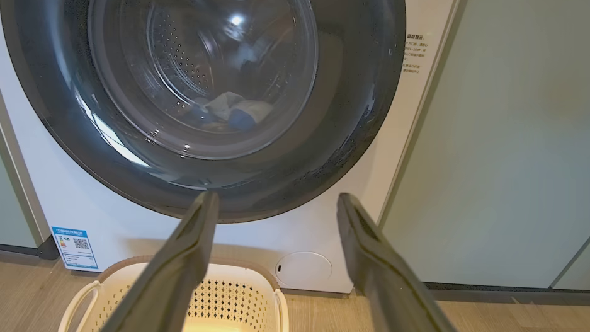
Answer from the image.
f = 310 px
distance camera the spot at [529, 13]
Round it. Approximately 37cm.
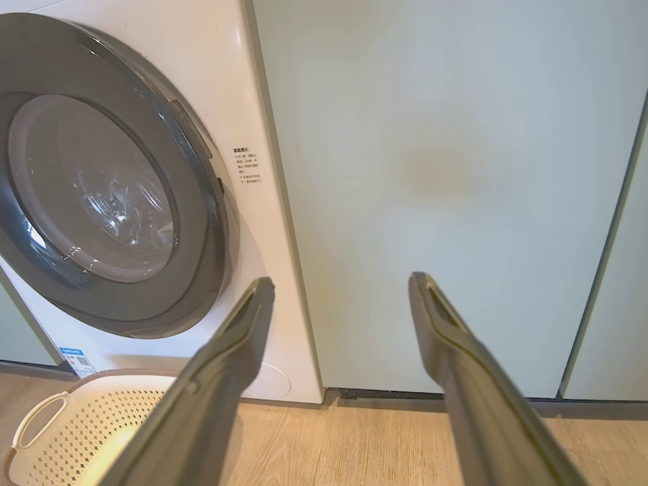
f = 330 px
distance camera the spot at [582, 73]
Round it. Approximately 31cm.
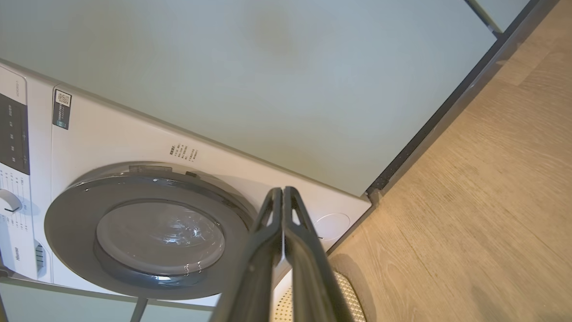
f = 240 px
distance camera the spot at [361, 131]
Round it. Approximately 49cm.
